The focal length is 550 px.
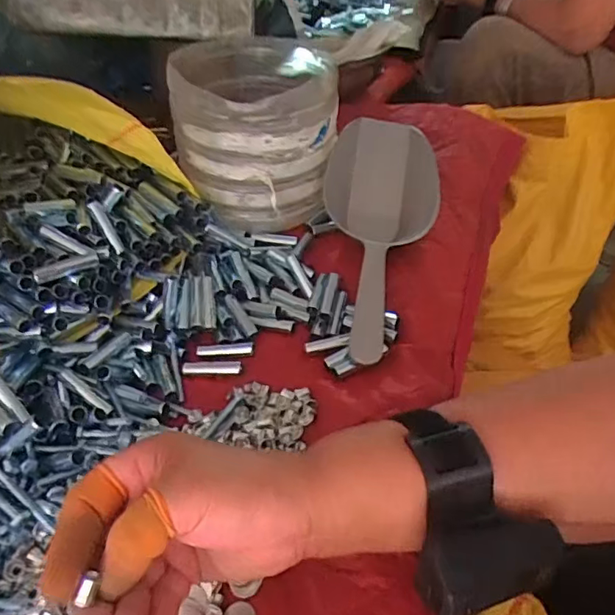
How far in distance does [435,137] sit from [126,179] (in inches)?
15.12

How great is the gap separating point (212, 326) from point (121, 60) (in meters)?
0.435

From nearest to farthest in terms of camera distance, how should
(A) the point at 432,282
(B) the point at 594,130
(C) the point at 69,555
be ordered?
(C) the point at 69,555 < (A) the point at 432,282 < (B) the point at 594,130

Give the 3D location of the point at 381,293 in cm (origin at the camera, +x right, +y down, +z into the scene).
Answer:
(6.2, -1.1, 46.4)

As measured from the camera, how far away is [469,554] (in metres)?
0.253

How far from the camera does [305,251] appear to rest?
52.5 centimetres

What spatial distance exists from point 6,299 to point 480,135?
1.822 ft

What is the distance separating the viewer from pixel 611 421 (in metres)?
0.290

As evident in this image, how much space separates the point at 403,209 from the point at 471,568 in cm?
37.1

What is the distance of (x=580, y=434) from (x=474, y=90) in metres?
0.792

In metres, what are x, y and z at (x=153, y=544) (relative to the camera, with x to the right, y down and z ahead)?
(-0.066, 0.101, 0.235)

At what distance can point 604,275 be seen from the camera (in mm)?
1135

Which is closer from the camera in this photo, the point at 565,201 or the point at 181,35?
the point at 181,35

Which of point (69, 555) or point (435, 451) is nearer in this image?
point (69, 555)

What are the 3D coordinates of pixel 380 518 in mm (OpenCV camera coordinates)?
(36, 105, 272)

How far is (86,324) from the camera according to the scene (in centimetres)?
43.9

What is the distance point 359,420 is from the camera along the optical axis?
38.6cm

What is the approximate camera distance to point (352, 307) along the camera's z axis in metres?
0.469

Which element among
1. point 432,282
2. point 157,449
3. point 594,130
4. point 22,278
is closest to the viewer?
point 157,449

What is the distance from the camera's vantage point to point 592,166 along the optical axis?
2.466ft

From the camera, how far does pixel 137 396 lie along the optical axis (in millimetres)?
422

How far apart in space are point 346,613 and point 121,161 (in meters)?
0.411

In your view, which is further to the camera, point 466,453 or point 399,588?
point 399,588
